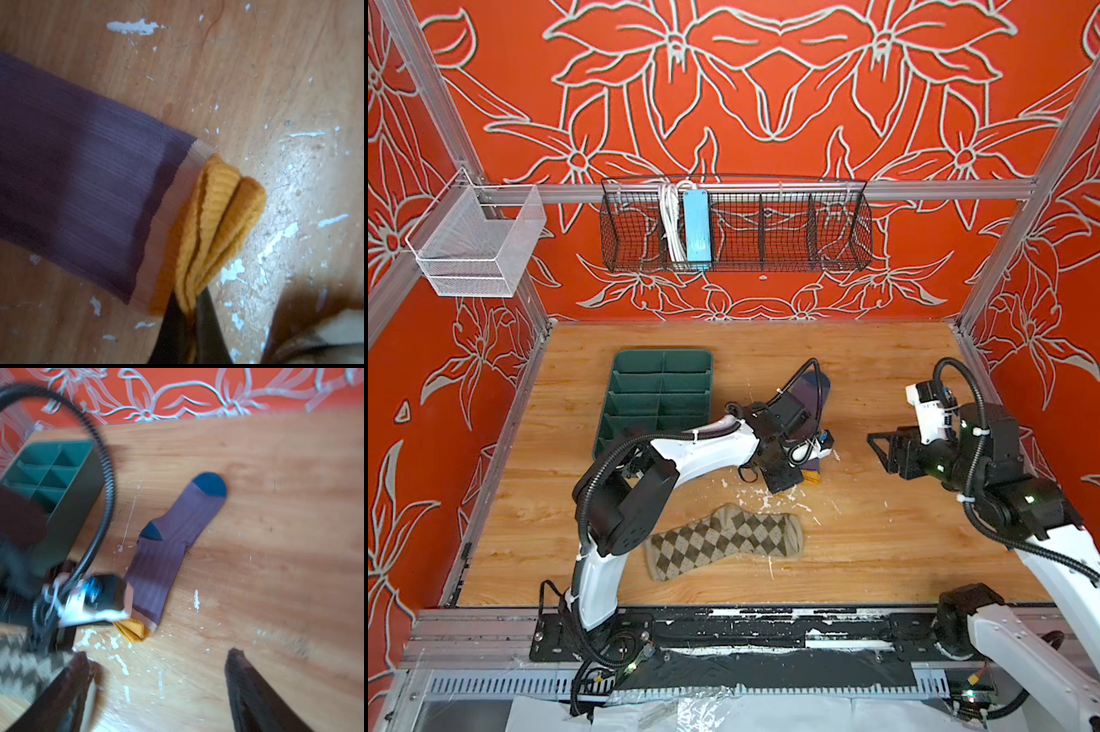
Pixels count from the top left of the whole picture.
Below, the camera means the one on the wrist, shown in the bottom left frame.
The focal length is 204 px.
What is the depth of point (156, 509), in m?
0.420
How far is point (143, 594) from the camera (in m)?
0.339
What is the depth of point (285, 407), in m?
0.452
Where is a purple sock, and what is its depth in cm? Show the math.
Pixel: (166, 557)
Opposite edges: (142, 529), (186, 552)
Apparent size = √((186 - 142)² + (552 - 529)²) = 50 px
Real size ≈ 9.5 cm
Distance = focal length · real size / apparent size = 204 · 9.5 / 50 = 38.8 cm
